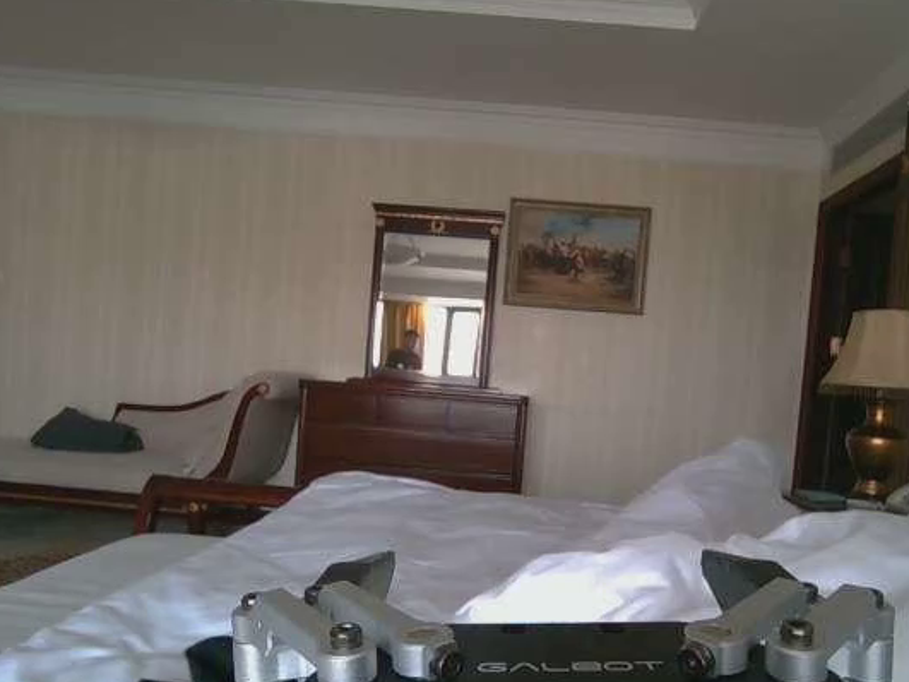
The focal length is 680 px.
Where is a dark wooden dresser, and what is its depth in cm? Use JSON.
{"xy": [454, 436], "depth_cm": 326.3}
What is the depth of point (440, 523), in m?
1.373
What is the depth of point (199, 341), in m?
3.688
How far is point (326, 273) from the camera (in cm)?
367.1
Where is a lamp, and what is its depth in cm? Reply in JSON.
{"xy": [884, 365], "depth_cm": 234.9}
